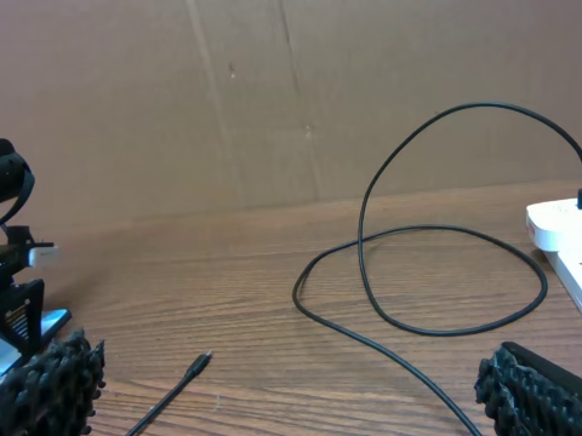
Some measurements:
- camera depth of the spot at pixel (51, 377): 8 centimetres
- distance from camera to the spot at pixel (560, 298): 34 centimetres
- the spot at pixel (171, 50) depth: 62 centimetres
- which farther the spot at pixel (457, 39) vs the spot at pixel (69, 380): the spot at pixel (457, 39)
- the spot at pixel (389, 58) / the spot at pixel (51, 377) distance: 56 centimetres
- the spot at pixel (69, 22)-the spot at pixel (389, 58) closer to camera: the spot at pixel (389, 58)
